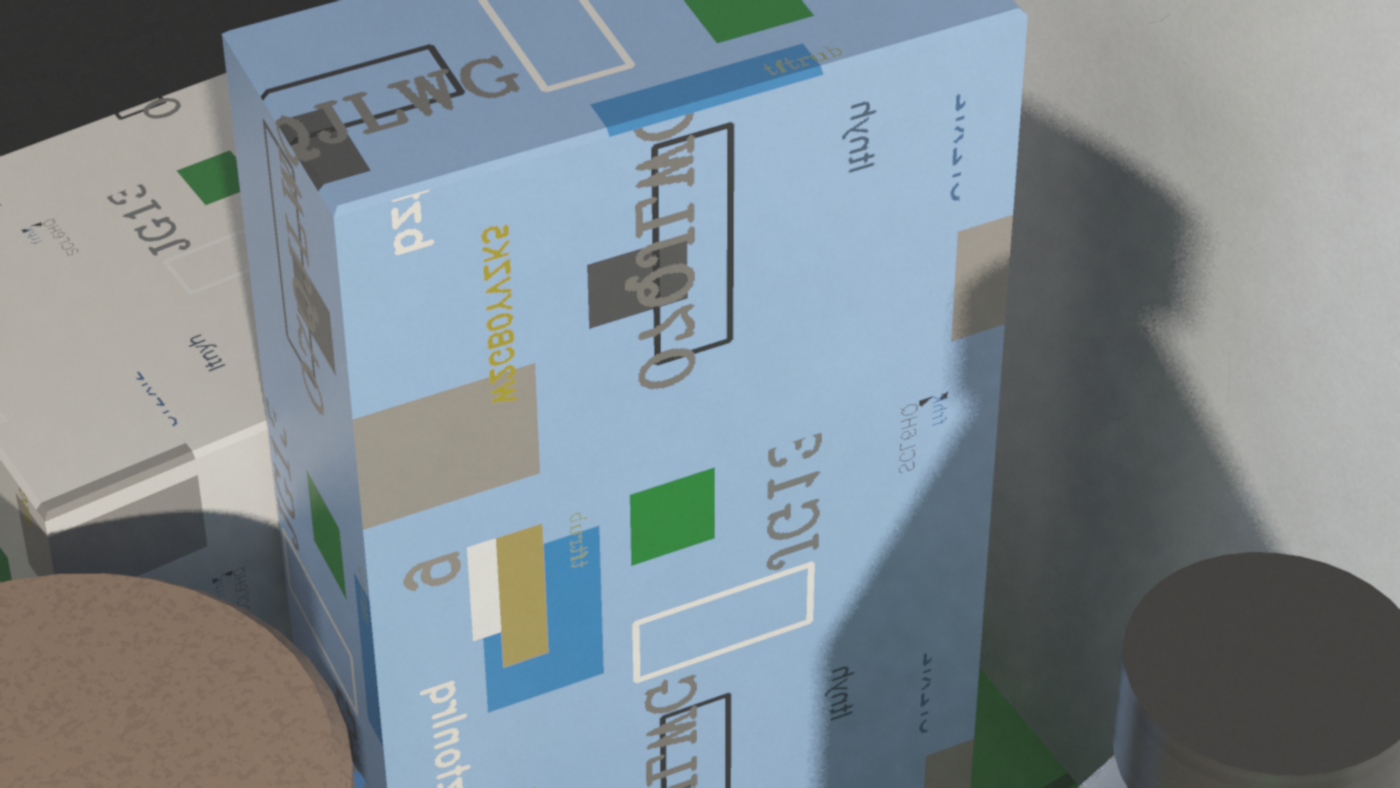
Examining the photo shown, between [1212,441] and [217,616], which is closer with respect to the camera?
[217,616]

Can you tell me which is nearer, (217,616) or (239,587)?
(217,616)

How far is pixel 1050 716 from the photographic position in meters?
0.57

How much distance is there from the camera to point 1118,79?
48.0cm

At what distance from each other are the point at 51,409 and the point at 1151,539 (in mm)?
159

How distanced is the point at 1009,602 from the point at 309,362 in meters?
0.17

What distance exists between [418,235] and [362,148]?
0.039ft

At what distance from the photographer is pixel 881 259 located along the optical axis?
0.44 m

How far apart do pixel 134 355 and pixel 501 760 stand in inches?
2.88

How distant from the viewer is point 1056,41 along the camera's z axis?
1.613ft

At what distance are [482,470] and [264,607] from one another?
66 millimetres

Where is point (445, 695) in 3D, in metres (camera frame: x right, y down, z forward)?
(-0.033, 0.039, 0.456)

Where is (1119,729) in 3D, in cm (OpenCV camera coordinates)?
(4.2, 3.3, 35.6)

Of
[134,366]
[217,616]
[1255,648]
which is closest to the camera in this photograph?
[1255,648]

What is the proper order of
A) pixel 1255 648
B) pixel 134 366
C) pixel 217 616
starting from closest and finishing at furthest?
pixel 1255 648 → pixel 217 616 → pixel 134 366

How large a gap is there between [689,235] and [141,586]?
0.08 meters

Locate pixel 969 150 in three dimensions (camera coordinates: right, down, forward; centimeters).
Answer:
(3.3, -3.0, 43.5)

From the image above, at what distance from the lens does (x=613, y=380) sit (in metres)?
0.43

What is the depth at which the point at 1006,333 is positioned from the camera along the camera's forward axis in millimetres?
536

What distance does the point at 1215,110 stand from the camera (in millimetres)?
460

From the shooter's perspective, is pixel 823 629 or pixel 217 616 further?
pixel 823 629

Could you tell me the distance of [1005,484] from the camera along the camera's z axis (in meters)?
0.55

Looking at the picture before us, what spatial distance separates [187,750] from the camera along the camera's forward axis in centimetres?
42.1
